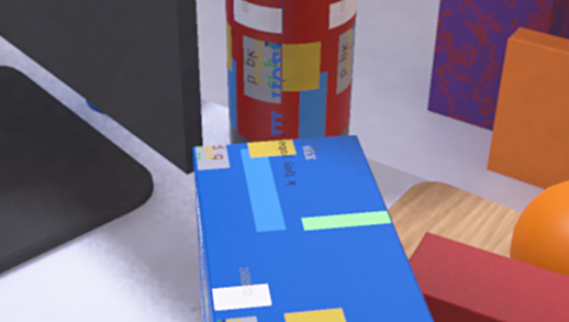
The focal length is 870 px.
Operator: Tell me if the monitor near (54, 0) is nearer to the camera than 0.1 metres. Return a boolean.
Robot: false
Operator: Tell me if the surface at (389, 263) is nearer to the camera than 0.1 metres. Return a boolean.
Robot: false
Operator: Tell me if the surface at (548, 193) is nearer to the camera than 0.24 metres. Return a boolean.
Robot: false
